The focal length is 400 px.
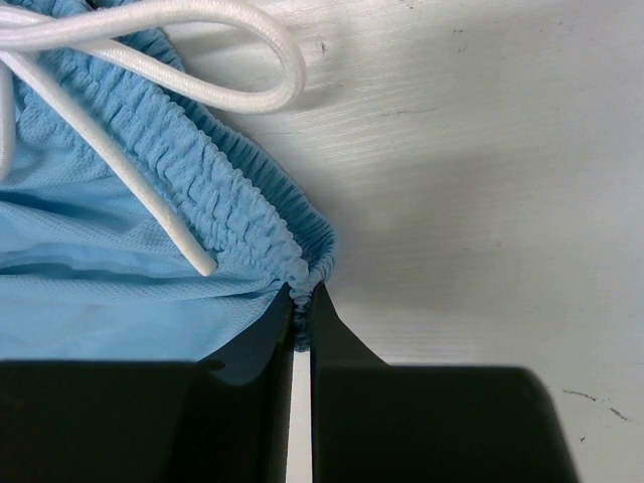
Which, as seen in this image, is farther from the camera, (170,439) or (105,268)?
(105,268)

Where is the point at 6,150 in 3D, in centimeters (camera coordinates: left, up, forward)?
(12.2, 3.8, 15.1)

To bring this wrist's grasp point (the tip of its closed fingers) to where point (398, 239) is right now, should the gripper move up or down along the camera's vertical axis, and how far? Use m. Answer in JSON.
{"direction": "up", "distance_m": 0.020}

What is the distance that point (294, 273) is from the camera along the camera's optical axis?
143mm

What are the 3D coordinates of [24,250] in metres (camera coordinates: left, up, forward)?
(0.142, -0.001, 0.186)

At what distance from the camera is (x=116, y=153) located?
0.475ft

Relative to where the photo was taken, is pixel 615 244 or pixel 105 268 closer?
pixel 615 244

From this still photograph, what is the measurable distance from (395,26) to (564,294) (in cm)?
12.1

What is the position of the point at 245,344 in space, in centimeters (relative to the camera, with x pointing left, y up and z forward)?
(1.7, -2.2, 8.8)

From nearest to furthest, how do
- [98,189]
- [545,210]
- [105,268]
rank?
[545,210]
[98,189]
[105,268]

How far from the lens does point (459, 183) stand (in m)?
0.141

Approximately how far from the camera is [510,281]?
0.523ft

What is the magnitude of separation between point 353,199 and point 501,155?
5.4cm

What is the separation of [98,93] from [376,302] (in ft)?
0.453

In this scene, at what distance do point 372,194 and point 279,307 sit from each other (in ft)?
0.199

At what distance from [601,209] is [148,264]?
7.14 inches

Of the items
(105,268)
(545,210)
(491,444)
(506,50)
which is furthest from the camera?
(105,268)

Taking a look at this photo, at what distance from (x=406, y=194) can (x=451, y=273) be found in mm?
41

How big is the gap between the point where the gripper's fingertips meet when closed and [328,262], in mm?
15

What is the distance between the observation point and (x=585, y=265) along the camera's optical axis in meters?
0.148

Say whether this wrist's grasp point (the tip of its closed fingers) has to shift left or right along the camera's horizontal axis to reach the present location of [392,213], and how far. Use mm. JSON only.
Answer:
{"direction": "right", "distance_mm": 34}

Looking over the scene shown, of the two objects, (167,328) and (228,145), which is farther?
(167,328)

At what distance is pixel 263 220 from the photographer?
0.474 feet

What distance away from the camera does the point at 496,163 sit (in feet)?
0.439

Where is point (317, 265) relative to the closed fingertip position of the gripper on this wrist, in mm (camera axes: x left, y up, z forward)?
(-4, 10, 2)

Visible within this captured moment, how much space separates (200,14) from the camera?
11.5 centimetres

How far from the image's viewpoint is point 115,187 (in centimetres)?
15.8
